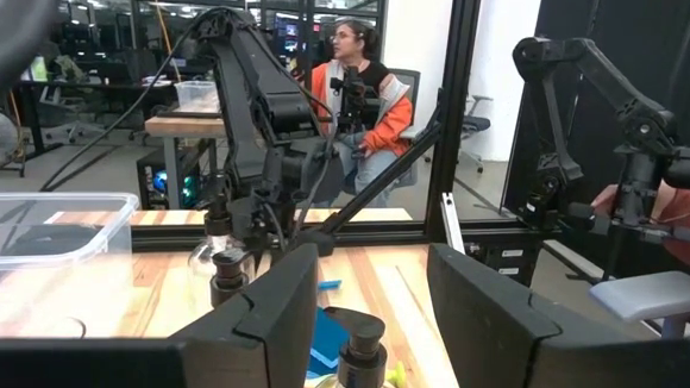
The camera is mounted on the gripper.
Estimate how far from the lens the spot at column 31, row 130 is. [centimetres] Looks like 355.1 centimetres.
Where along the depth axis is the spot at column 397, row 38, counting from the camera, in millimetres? The depth is 3795 millimetres.
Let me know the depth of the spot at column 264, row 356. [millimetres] Looks like 57 millimetres.
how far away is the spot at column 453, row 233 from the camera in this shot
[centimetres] About 70.0 centimetres from the camera.
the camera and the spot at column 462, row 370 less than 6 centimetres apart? nope
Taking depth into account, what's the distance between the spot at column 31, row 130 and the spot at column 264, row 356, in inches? My estimate is 181.3 inches.
